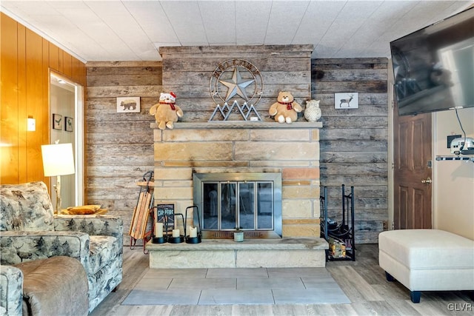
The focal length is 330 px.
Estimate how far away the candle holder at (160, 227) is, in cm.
351.8
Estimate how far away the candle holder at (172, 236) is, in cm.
355.7
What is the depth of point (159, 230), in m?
3.463
